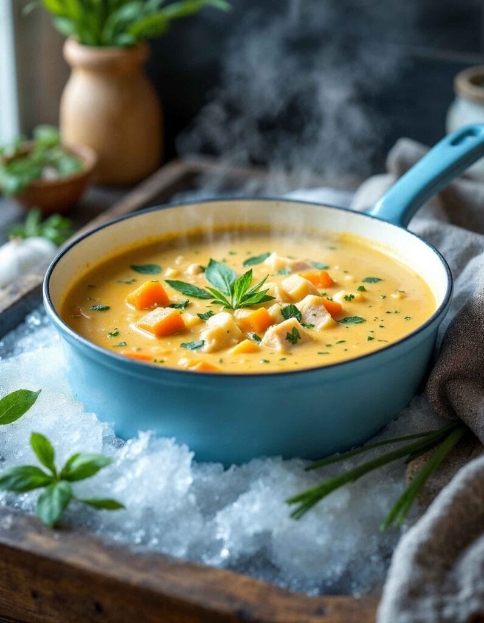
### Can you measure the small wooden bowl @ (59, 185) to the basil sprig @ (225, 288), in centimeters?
31.6

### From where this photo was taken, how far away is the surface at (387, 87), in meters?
1.040

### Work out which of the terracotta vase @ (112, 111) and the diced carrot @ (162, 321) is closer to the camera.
diced carrot

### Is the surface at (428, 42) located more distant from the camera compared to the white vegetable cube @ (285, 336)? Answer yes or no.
Yes.

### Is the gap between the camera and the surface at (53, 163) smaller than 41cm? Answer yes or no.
No.

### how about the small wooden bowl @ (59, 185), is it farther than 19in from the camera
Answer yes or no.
Yes.

